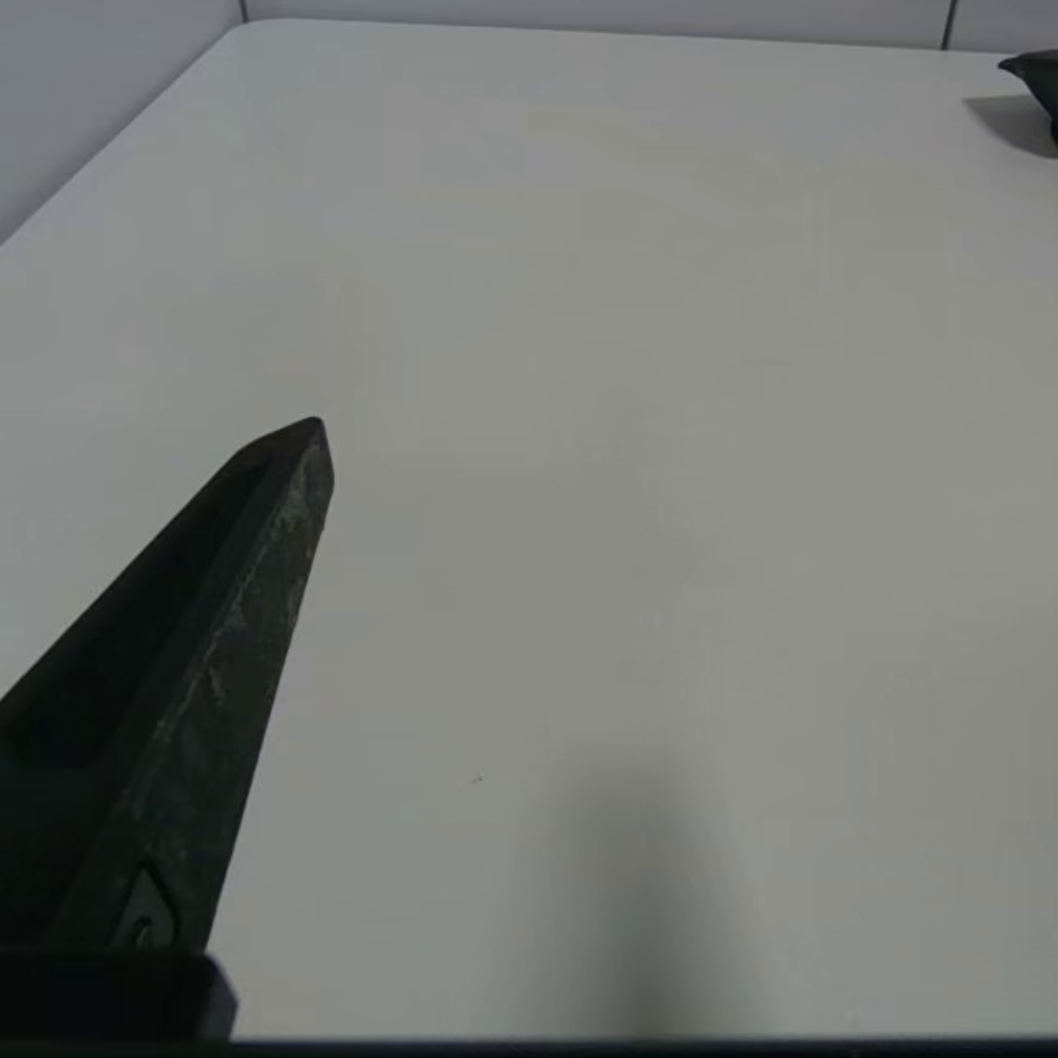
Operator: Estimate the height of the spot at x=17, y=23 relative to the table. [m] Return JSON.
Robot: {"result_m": 0.057}
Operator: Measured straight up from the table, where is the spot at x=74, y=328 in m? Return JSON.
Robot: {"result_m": 0.000}
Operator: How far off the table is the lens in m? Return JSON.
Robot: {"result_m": 0.187}
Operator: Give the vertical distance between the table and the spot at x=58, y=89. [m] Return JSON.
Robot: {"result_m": 0.027}
